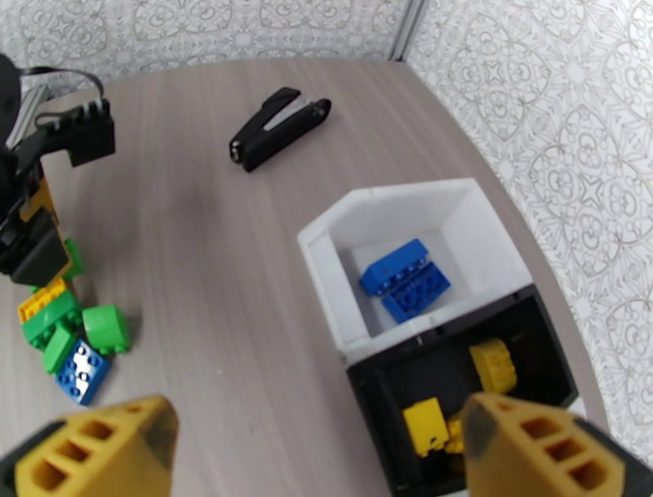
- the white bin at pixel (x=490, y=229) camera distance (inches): 11.8
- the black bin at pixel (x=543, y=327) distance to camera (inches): 9.8
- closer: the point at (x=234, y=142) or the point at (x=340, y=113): point at (x=234, y=142)
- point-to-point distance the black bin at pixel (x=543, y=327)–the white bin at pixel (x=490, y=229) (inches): 4.3
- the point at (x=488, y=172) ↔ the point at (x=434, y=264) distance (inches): 9.4
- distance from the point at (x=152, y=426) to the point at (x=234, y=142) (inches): 12.6
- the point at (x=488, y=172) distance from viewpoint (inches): 18.2
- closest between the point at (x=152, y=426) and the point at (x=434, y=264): point at (x=152, y=426)
